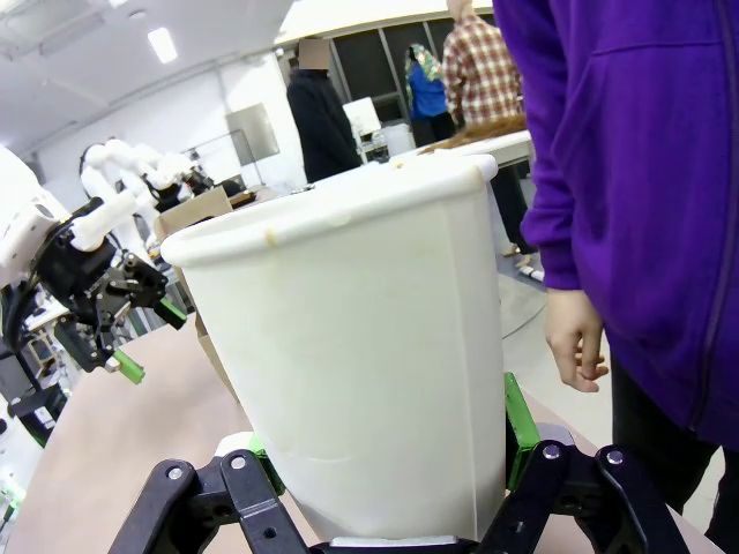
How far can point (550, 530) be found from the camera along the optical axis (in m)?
0.22

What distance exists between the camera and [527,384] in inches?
62.61

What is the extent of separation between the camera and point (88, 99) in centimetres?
409.3

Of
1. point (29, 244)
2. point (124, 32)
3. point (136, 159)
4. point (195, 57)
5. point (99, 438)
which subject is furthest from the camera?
point (195, 57)

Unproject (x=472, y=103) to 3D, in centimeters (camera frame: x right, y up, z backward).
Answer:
(58.8, 104.2, -218.7)

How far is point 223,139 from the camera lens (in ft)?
18.57

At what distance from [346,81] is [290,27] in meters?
1.23

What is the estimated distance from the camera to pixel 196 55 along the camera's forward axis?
4624mm

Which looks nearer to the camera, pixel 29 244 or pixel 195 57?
pixel 29 244

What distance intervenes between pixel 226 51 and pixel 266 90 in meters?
0.90

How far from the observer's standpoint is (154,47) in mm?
3532

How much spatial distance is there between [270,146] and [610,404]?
18.688 feet

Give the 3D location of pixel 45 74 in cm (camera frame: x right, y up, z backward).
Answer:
(-286.8, 188.2, -255.9)

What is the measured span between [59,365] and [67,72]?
9.316 feet

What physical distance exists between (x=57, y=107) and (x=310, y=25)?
3766mm

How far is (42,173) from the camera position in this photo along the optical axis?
4765 mm

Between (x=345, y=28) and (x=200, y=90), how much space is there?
2.39 metres

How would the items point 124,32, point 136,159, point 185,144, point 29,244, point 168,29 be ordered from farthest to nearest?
point 185,144 > point 168,29 > point 124,32 > point 136,159 > point 29,244

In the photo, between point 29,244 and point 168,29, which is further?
point 168,29

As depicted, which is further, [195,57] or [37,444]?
[195,57]

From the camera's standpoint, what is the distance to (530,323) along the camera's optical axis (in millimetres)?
1962

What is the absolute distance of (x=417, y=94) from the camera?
423.1 centimetres

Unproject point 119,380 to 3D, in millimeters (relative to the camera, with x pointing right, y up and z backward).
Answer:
(-419, -157, -608)
